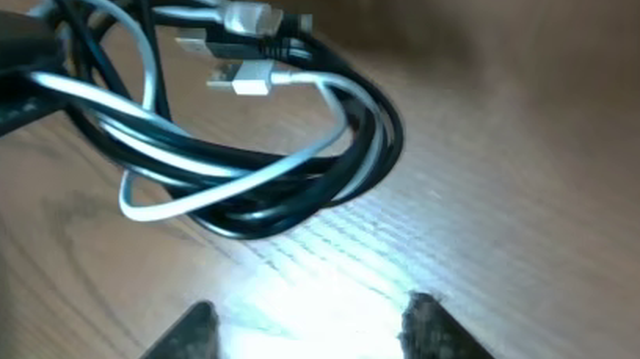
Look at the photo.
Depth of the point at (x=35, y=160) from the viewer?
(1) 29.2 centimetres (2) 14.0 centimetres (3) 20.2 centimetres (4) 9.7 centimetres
1
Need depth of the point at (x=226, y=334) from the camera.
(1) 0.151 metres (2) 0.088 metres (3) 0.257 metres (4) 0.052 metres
3
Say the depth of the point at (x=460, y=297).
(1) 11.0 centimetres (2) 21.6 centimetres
2
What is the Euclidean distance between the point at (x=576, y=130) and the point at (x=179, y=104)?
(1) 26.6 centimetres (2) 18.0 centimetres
2
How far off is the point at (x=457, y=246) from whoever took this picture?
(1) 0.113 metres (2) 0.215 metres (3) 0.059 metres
2
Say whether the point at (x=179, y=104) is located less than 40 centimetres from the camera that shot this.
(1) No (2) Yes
2
